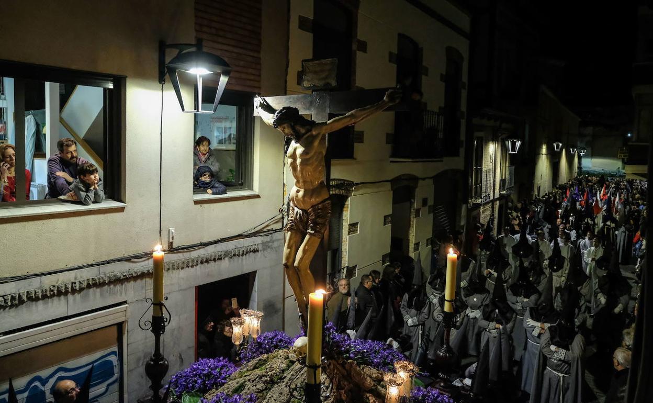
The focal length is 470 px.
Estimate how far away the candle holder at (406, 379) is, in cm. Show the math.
Edges: (404, 360), (411, 402)
Physical size ~ 40.2 cm
Size in pixels = sqrt((411 - 404)**2 + (402 - 360)**2) = 43 px
Distance = focal length * physical size / size in pixels = 470 * 40.2 / 43 = 439.4 cm
